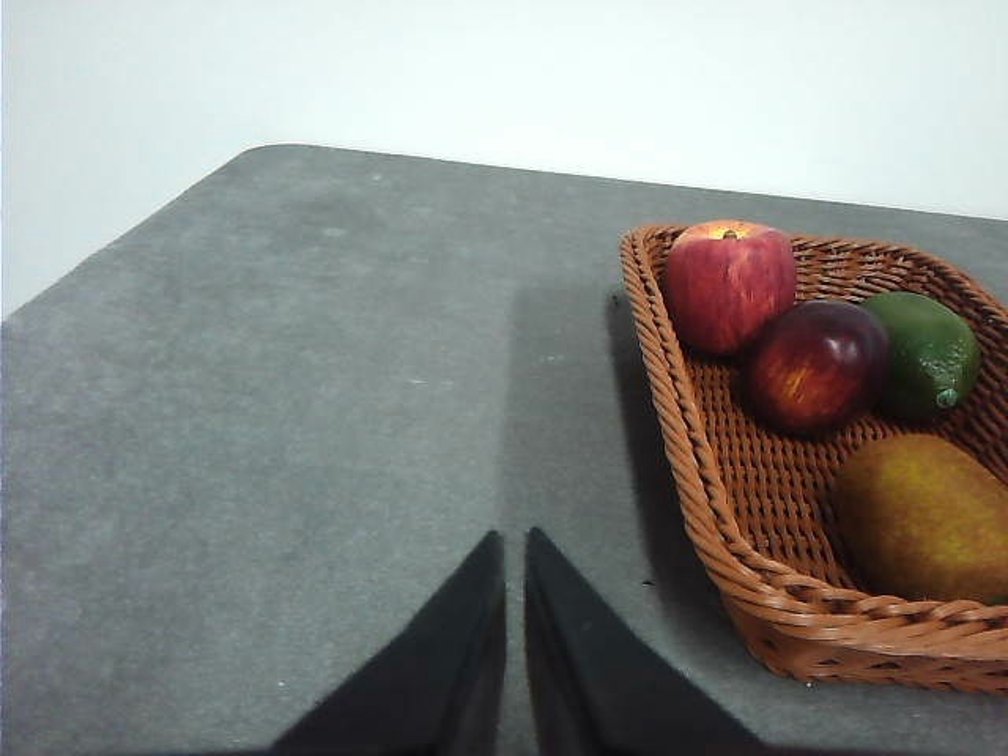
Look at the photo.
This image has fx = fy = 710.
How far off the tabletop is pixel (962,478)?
5.6 centimetres

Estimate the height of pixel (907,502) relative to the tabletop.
4.9 centimetres

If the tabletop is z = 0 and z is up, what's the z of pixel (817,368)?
5.5 centimetres

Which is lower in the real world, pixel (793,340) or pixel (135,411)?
pixel (135,411)

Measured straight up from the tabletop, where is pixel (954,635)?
5.9 centimetres

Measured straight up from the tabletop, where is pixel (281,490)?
0.0 centimetres

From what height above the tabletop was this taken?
21.0 centimetres

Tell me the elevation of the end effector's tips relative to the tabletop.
11.9 centimetres

